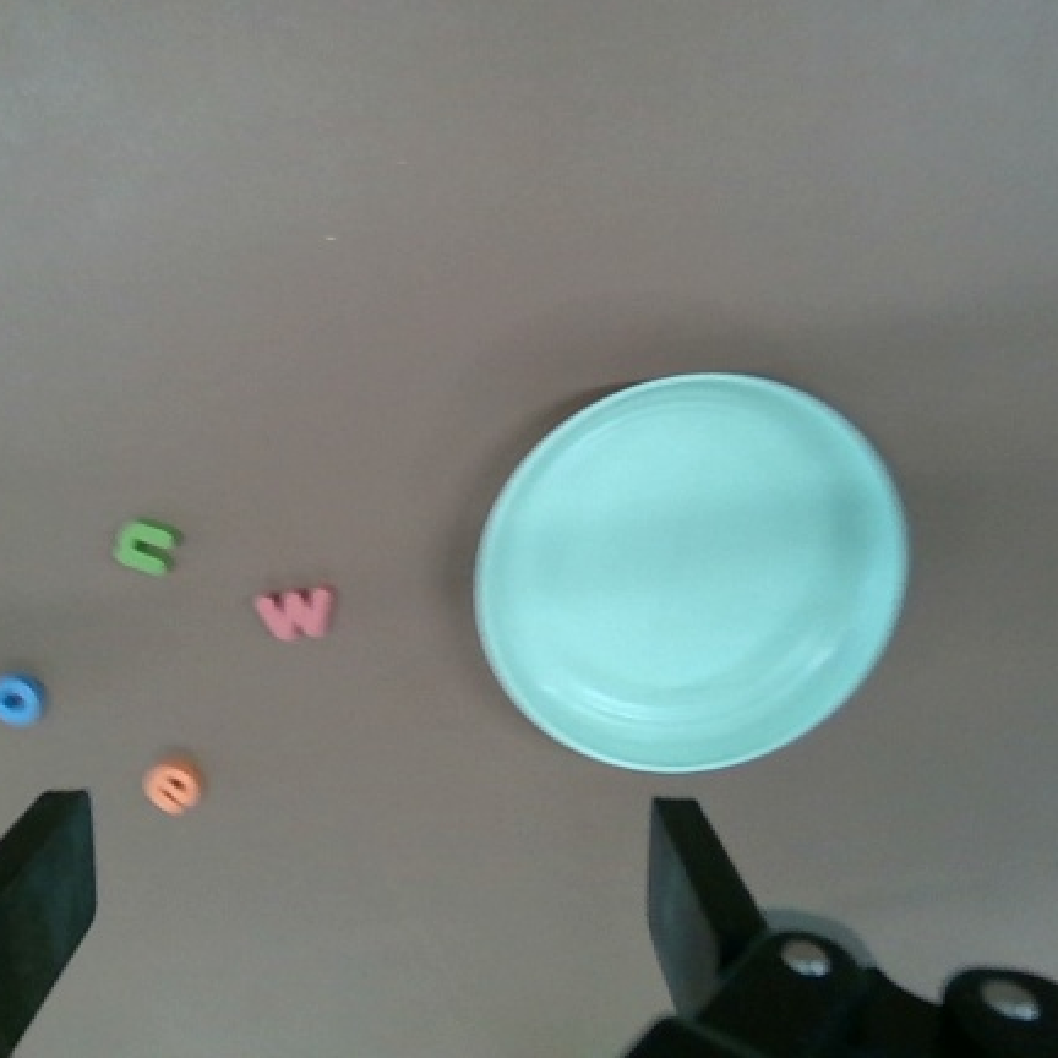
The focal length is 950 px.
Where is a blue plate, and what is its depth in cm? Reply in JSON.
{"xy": [694, 554], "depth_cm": 45.3}
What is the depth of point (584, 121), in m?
0.403
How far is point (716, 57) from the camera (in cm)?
39.6
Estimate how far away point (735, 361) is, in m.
0.432
